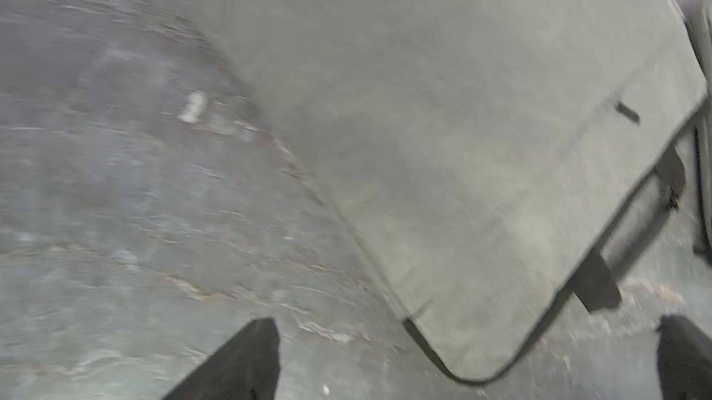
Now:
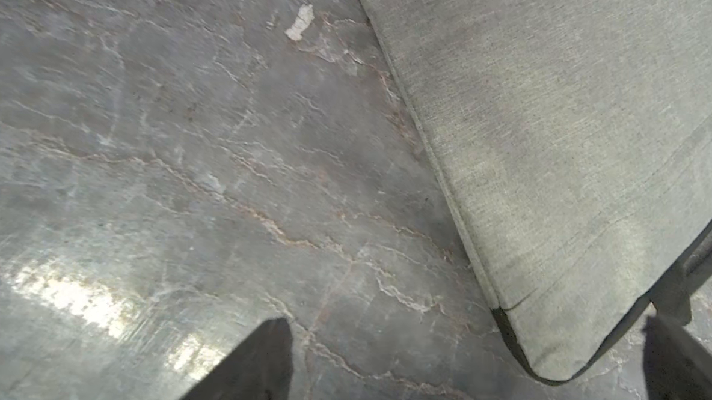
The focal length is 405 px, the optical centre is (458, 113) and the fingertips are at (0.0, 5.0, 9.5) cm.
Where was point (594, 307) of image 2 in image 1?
[510, 303]
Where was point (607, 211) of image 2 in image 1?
[499, 211]
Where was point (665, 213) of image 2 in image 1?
[561, 204]
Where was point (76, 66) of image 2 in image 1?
out of view
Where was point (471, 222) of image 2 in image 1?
[364, 244]
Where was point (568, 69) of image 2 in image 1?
[434, 96]
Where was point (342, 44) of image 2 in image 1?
[233, 117]
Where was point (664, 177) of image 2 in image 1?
[553, 172]
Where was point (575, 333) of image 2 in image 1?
[490, 330]
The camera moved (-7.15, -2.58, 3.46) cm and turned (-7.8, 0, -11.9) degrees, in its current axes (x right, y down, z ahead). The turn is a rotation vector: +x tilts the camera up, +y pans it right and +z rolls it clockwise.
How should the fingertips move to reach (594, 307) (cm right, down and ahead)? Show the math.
Match in image 1: (510, 303)
Lens distortion: small
Without the rotation = (510, 303) rotated by (7.8, 0, 11.9) degrees = (475, 246)
Parallax in x = 475 - 594 = -119 px
Pixels from centre = 475 - 458 = 17 px
Depth = (focal length × move right - pixels from centre × move ahead) / parallax = (405 × (-7.15) - 17 × 3.46) / (-119) = (-2895.75 - 58.82) / (-119) = -2954.57 / (-119) = 24.8 cm
Right of the camera ≈ 8.4 cm
Down from the camera ≈ 11.2 cm
From the fingertips = (right, down, depth) - fingertips = (8.4, 11.2, 24.8) - (0.0, 5.0, 9.5) = (8.4, 6.2, 15.3) cm
Is that point where the fingertips would close? no
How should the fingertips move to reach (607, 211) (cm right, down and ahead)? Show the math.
Match in image 1: (499, 211)
Lens distortion: small
Without the rotation = (499, 211) rotated by (7.8, 0, 11.9) degrees = (483, 161)
Parallax in x = 483 - 607 = -124 px
Pixels from centre = 483 - 458 = 25 px
Depth = (focal length × move right - pixels from centre × move ahead) / parallax = (405 × (-7.15) - 25 × 3.46) / (-124) = (-2895.75 - 86.5) / (-124) = -2982.25 / (-124) = 24.1 cm
Right of the camera ≈ 8.8 cm
Down from the camera ≈ 5.5 cm
From the fingertips = (right, down, depth) - fingertips = (8.8, 5.5, 24.1) - (0.0, 5.0, 9.5) = (8.8, 0.5, 14.6) cm
Is that point where the fingertips would close? no
